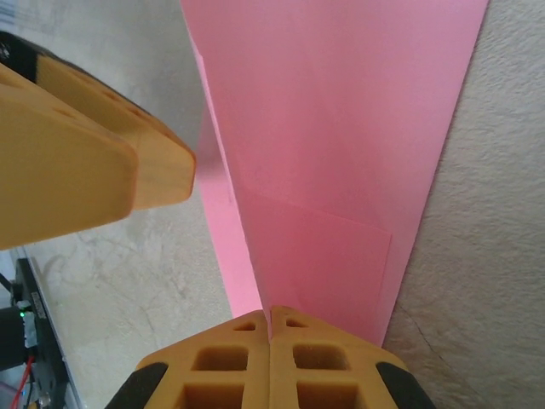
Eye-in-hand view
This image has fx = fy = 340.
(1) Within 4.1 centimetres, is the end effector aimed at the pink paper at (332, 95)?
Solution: no
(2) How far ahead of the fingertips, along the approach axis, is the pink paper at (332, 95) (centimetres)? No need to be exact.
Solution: about 3 centimetres
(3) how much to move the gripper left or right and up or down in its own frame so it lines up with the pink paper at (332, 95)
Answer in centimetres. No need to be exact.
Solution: 2 centimetres right; 6 centimetres up
